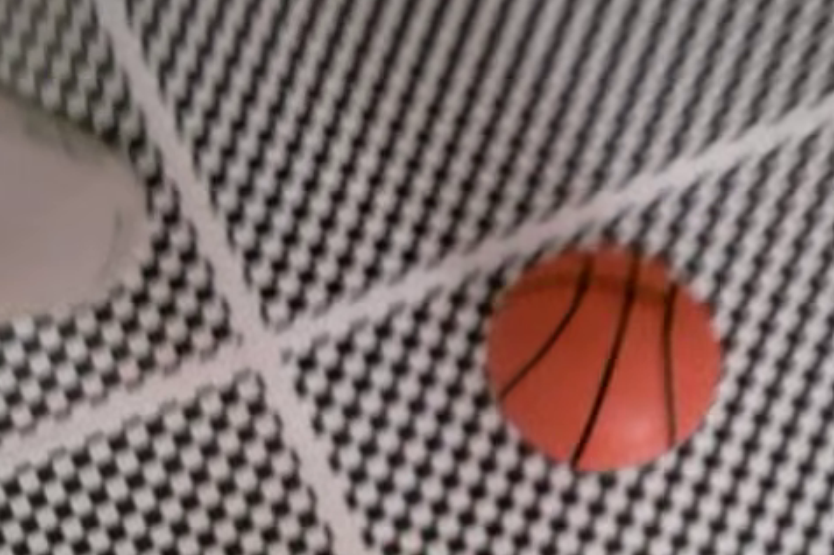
Q1. 20 millimetres: is the basketball wider than that?
A1. yes

Q2. What depth does the camera see the basketball at?
A2. Close to 138 millimetres.

